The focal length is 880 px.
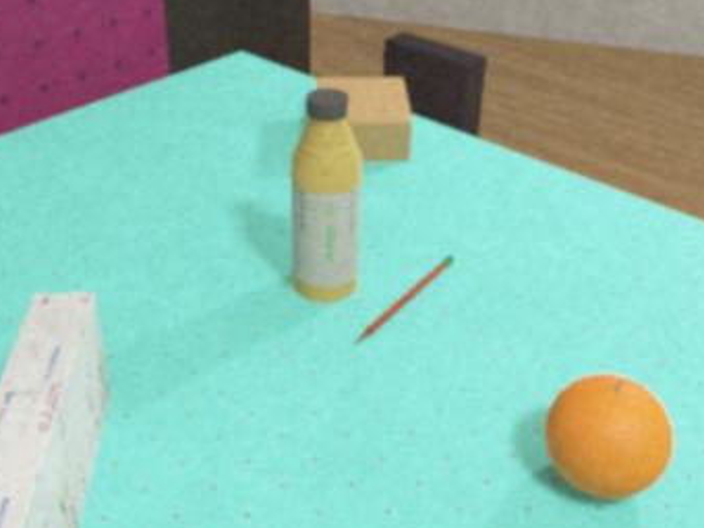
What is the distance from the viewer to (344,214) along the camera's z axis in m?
0.641

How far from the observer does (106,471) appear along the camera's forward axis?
536mm

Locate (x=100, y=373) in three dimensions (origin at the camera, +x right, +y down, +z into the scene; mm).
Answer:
(-160, 69, 558)

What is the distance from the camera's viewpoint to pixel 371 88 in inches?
36.25

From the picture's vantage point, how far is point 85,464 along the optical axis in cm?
51.8

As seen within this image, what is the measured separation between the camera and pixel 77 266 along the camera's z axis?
2.340 ft

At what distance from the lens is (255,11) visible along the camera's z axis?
76.19 inches

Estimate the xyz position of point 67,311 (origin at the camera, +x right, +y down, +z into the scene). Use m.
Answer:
(-0.171, 0.028, 0.523)

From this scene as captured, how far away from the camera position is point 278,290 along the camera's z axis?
2.273ft

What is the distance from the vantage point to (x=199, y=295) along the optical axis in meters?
0.686

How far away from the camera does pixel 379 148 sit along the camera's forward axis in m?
0.867

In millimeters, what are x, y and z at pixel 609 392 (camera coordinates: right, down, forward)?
(146, 72, 510)
